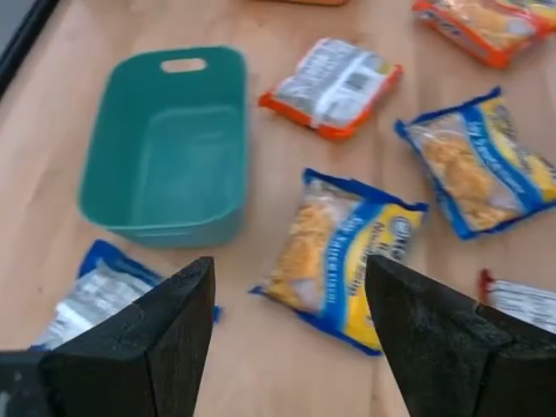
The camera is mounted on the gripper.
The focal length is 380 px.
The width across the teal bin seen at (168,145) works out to 16.5 centimetres.
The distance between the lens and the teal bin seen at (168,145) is 43.7 centimetres.
